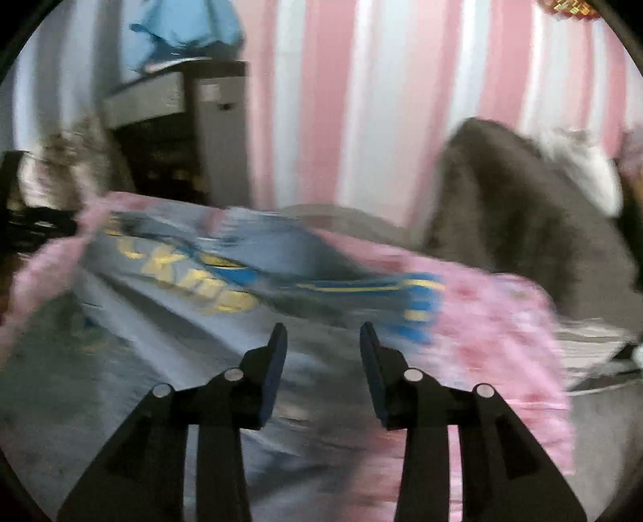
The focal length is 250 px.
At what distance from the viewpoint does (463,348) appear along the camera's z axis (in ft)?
0.745

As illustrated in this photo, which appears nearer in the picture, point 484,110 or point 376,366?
point 376,366

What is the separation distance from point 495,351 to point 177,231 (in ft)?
1.315

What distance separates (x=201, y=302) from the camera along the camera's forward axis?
21.1 cm

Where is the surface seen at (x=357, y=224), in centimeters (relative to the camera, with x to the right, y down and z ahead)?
(11.5, -13.0, 79.1)

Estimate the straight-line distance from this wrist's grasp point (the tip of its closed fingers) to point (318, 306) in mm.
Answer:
94

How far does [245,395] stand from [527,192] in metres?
0.419

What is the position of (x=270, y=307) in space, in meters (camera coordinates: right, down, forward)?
(-0.046, 0.039, 0.217)

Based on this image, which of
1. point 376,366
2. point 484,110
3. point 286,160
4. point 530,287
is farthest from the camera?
point 286,160

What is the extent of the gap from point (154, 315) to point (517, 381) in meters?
0.391

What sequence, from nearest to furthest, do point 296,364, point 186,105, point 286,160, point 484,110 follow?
point 296,364 → point 186,105 → point 484,110 → point 286,160

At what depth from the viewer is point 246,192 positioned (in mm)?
861

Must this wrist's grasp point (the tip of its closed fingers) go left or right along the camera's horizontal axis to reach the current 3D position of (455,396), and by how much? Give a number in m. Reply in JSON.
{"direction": "right", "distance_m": 0.043}

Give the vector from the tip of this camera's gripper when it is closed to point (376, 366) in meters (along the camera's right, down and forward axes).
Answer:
(0.019, 0.001, -0.044)

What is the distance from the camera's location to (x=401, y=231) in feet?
2.534

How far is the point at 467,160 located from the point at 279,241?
0.467 metres

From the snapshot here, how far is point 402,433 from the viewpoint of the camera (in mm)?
164

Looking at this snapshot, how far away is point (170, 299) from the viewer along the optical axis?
209mm

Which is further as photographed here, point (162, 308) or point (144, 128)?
point (144, 128)

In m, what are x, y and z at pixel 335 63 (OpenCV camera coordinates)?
(0.038, -0.565, 0.526)

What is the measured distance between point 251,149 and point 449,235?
694mm

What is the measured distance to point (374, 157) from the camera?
69.8 centimetres

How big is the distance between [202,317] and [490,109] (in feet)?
2.673

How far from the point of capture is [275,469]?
0.135 meters

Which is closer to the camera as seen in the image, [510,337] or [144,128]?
[510,337]

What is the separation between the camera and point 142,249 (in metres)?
0.239

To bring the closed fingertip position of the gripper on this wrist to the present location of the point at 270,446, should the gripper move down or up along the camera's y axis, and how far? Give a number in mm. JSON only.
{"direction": "down", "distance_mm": 100}
